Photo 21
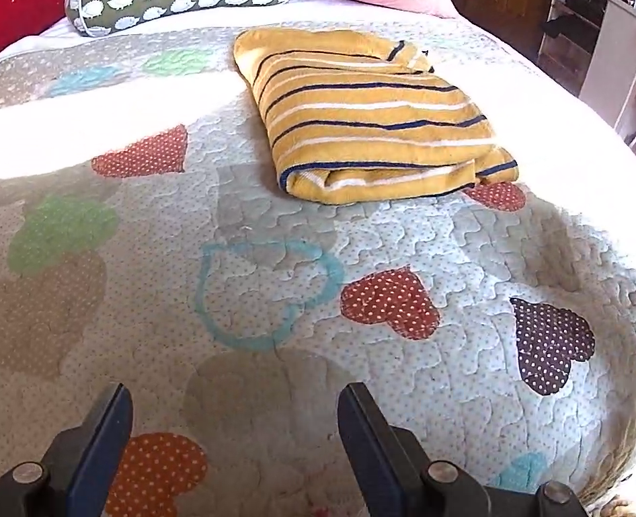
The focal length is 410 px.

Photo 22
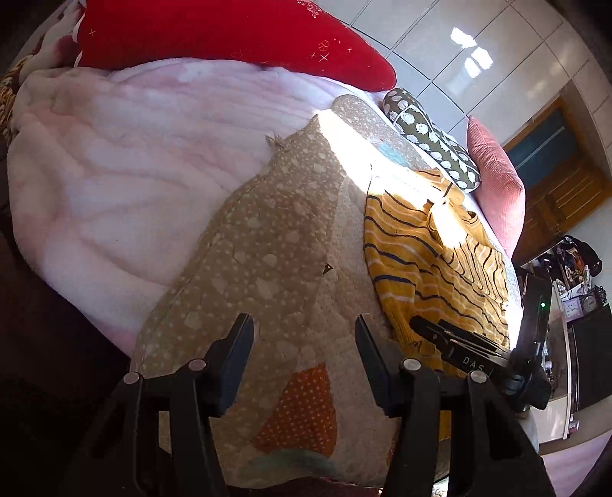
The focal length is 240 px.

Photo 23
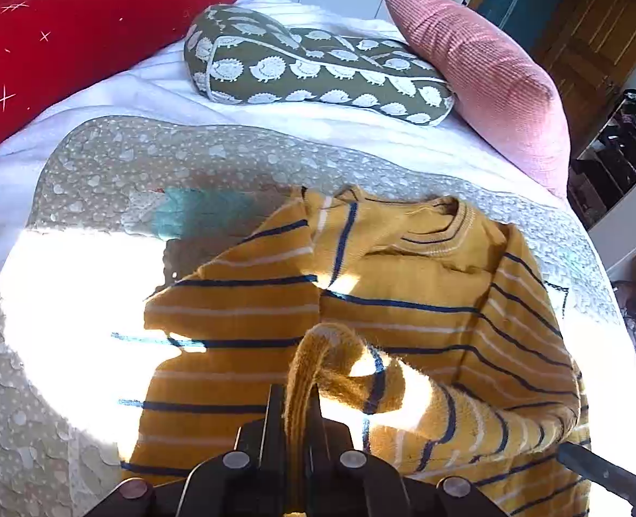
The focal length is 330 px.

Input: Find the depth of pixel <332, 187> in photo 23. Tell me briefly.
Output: 0.334 m, roughly.
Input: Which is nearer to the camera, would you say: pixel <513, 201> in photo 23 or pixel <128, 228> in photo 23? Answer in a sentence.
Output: Pixel <128, 228> in photo 23 is closest.
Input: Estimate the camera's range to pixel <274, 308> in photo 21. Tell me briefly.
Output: Depth: 0.243 m.
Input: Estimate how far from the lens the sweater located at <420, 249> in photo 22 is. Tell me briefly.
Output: 0.280 m.
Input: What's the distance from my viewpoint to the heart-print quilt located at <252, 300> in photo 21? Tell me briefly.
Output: About 0.245 m from the camera.
